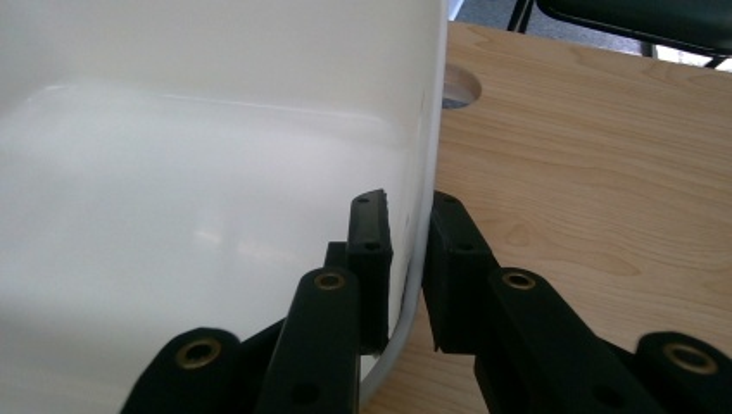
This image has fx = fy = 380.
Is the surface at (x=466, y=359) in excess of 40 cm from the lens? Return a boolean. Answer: False
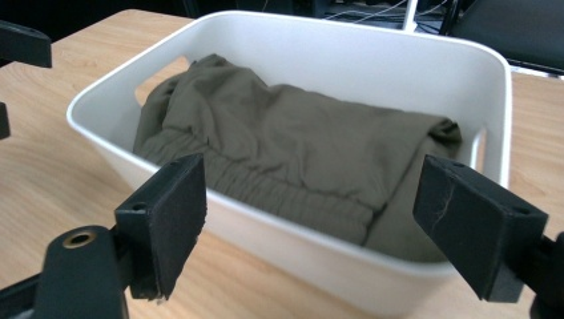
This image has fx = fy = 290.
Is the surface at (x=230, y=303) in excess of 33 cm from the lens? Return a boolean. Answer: False
